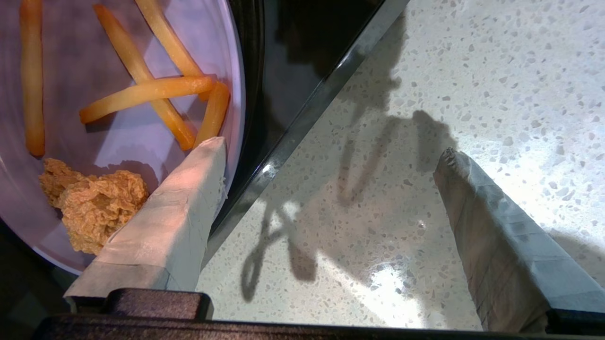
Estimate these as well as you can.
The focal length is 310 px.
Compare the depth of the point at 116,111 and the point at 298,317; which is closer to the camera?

the point at 116,111

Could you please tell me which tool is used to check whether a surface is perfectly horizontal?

A spirit level

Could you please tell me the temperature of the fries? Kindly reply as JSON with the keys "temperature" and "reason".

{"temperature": null, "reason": "I can't tell how warm the fries are from a photo."}

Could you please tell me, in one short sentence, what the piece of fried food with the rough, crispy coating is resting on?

It is resting on a purple plate.

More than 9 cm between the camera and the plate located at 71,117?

yes

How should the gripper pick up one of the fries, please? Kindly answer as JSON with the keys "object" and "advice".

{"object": "fry", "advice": "Close the fingers gently across its narrow sides, using light force so it isn't crushed, and lift it slowly."}

